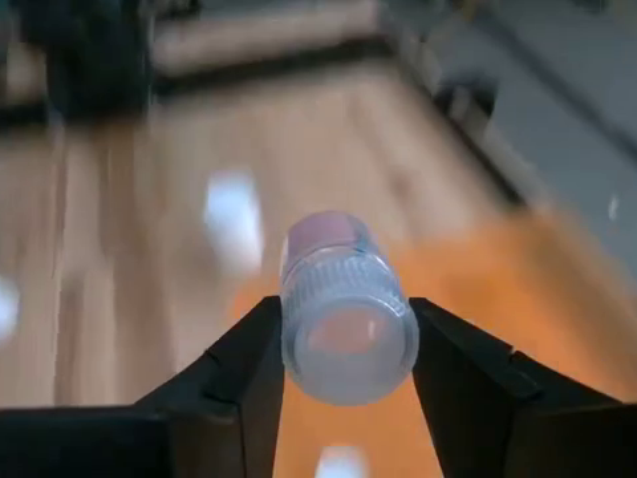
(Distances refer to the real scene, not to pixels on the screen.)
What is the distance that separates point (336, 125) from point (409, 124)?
3.26 inches

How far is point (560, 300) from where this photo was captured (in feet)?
1.121

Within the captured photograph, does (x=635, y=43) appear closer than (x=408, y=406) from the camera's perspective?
No

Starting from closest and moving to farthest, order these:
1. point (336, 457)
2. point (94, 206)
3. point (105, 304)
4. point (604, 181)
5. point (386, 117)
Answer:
point (336, 457), point (105, 304), point (94, 206), point (386, 117), point (604, 181)

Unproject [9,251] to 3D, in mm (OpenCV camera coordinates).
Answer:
(-283, 12, 385)

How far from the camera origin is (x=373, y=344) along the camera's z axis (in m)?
0.087

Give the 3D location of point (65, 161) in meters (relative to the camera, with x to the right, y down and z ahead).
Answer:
(-0.274, -0.084, 0.458)

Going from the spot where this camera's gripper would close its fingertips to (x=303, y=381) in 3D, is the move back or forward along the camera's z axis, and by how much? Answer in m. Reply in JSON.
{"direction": "back", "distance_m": 0.022}

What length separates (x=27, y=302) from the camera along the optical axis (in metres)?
0.353

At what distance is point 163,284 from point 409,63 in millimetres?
412

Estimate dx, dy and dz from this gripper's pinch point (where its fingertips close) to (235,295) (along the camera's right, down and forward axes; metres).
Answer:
(-0.078, 0.028, 0.246)

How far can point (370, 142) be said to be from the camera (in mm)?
471

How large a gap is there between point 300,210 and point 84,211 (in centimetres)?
21.2

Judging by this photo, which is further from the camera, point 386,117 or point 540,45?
point 540,45

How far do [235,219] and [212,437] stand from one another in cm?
36.6

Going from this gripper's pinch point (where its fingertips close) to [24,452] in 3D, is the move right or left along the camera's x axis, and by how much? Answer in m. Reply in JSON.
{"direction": "left", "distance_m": 0.033}

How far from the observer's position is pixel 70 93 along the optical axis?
1.554 ft

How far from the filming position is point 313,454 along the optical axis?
0.280 meters

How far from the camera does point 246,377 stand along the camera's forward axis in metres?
0.065

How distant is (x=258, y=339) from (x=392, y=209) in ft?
1.131

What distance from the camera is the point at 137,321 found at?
0.341 metres

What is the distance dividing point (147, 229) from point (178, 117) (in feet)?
0.554

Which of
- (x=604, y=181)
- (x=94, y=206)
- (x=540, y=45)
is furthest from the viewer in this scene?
(x=540, y=45)

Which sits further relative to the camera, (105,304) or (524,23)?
(524,23)

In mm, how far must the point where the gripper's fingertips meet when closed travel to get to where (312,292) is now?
27

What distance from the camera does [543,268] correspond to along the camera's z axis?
350 millimetres

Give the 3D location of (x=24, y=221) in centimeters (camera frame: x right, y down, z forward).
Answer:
(-28.4, -1.7, 40.7)
